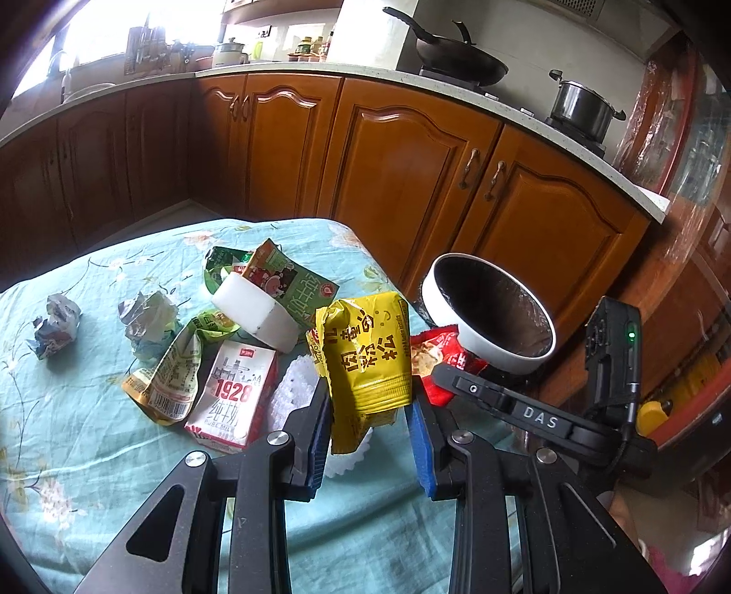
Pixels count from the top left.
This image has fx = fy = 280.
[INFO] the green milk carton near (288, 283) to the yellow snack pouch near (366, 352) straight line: 16.6 centimetres
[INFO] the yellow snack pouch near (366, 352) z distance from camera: 10.2 centimetres
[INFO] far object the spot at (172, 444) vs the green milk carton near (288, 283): the green milk carton near (288, 283)
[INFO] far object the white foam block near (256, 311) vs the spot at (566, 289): the spot at (566, 289)
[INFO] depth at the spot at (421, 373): 22.3 centimetres
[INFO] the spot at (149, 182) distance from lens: 96.4 centimetres
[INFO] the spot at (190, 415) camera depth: 15.5 centimetres
